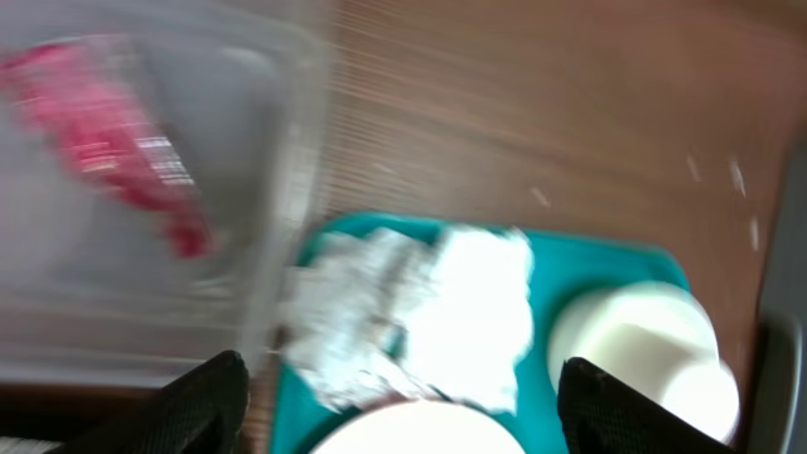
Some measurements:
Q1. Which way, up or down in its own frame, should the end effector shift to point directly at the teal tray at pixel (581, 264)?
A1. down

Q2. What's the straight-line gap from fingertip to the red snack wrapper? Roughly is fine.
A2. 24cm

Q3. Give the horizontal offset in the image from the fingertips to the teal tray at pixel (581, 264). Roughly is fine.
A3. right: 14cm

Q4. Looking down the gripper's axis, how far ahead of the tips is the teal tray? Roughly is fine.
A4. 20cm

